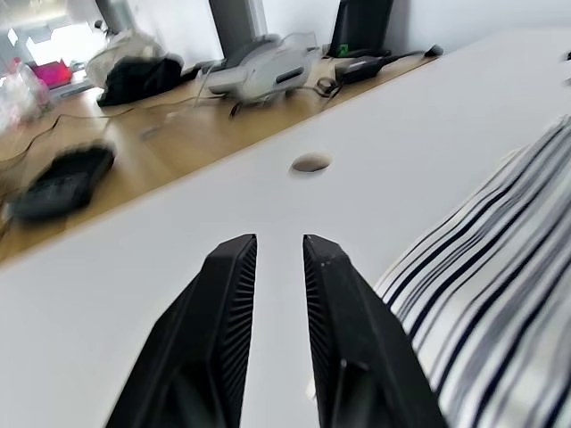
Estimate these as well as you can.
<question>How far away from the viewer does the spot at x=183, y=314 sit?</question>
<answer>It's 6.0 cm away.</answer>
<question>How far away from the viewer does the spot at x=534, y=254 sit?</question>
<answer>It's 17.3 cm away.</answer>
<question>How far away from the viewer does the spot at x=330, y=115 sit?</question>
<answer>It's 45.7 cm away.</answer>
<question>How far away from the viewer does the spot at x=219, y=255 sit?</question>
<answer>It's 7.5 cm away.</answer>
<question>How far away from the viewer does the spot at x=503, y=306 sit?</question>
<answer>It's 15.1 cm away.</answer>
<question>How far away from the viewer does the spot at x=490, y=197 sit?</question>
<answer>It's 22.3 cm away.</answer>
